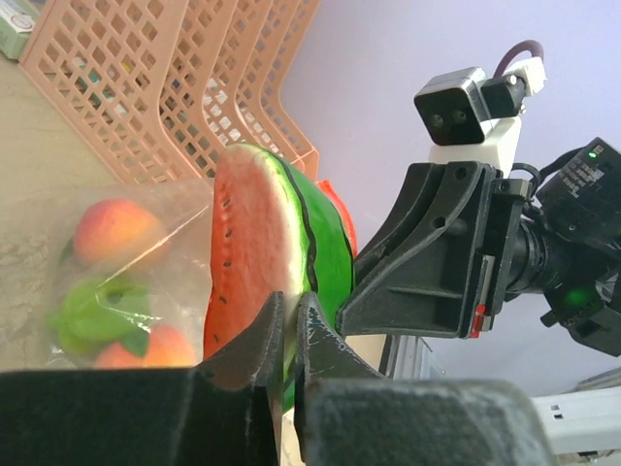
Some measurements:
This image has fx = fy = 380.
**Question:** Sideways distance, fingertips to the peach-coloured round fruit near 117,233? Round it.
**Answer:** About 15 cm left.

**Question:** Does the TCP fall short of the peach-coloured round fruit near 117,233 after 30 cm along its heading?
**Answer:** Nope

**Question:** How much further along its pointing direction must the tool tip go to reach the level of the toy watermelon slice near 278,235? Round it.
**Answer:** Around 2 cm forward.

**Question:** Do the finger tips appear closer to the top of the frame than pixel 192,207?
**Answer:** Nope.

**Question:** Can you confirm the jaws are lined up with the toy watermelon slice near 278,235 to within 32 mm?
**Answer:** Yep

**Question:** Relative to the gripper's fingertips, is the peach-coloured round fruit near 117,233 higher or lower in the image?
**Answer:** The peach-coloured round fruit near 117,233 is higher in the image.

